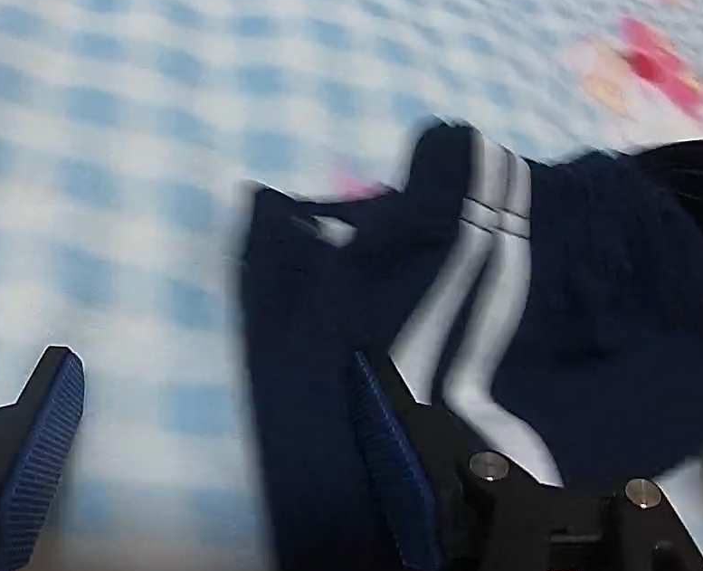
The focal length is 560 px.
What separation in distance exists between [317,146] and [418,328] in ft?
0.237

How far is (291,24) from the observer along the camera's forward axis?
20.7 centimetres

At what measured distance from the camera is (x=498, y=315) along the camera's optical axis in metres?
0.155

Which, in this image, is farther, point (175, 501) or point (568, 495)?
point (175, 501)

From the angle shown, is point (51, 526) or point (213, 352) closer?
point (51, 526)

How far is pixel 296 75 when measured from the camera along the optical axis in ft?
0.631

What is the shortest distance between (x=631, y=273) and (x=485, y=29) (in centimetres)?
15.8

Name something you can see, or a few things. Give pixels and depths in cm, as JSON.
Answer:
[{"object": "navy shorts", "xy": [494, 302], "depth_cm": 15.5}]

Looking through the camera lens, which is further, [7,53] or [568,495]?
[7,53]

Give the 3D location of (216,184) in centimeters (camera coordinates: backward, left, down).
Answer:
(-15.6, 3.8, -2.9)

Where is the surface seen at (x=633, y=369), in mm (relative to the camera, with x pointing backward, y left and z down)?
(-171, -96, 30)

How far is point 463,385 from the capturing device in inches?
5.73

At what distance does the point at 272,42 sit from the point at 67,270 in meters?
0.122

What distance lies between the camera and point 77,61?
0.156 metres

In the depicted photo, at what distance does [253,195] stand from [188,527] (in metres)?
0.089

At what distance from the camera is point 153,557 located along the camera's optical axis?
10.2 cm

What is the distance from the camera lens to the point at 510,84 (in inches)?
9.95

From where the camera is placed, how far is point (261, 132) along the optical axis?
0.173 meters
